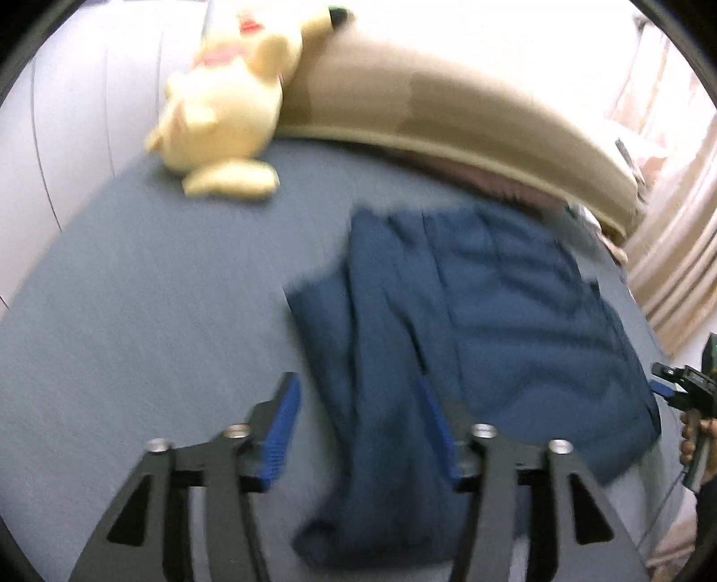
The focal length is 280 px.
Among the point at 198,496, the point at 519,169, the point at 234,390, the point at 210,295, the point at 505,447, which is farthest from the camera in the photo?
the point at 519,169

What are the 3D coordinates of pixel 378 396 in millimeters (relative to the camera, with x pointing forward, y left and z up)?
(144, -11, -58)

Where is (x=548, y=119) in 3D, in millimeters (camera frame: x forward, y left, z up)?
(382, -391, 366)

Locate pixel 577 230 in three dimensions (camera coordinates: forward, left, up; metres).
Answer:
(0.741, -0.787, 0.232)

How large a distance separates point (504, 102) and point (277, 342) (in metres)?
0.559

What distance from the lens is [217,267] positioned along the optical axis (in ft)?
0.720

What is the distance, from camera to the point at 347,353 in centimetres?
16.6

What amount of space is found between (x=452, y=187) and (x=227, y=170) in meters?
0.427

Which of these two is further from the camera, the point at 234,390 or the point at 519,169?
the point at 519,169

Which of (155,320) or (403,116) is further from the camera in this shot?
(403,116)

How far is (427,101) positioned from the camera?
1.321 ft

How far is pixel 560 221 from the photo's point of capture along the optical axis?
70.8 cm

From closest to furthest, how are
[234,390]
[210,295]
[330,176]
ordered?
[234,390], [210,295], [330,176]

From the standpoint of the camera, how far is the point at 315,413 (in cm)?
15.9

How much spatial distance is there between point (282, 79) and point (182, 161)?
0.824ft

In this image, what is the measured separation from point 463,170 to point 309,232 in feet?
1.385

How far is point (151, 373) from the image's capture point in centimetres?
14.5

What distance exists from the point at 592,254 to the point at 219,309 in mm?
985

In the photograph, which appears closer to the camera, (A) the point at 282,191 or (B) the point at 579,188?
(A) the point at 282,191

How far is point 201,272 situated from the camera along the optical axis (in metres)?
0.211

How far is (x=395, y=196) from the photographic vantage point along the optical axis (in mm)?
402

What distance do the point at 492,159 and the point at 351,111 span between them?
29.6 centimetres

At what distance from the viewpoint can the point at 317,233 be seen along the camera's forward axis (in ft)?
0.941
